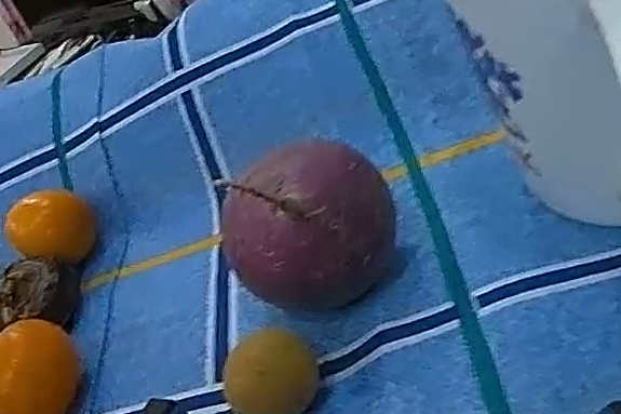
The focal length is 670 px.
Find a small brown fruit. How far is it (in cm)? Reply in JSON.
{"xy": [270, 377], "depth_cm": 17.1}
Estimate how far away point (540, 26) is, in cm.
14.8
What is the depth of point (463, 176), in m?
0.235
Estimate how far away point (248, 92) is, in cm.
27.4
